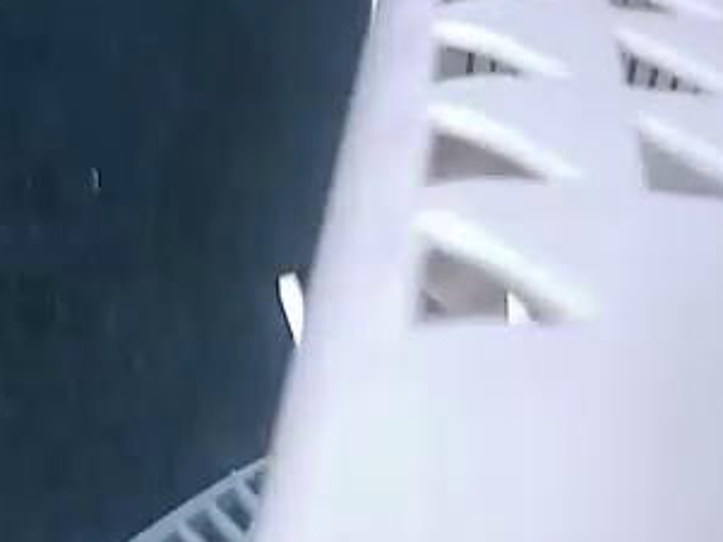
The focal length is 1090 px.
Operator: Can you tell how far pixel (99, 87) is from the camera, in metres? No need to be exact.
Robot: About 0.21 m
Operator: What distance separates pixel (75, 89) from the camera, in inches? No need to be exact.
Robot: About 8 in
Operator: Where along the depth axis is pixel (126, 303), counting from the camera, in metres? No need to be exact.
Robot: About 0.22 m
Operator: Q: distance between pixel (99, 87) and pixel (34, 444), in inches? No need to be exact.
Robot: About 3 in
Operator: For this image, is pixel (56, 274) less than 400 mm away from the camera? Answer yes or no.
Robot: Yes
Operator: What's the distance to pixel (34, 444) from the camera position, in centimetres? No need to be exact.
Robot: About 23 cm
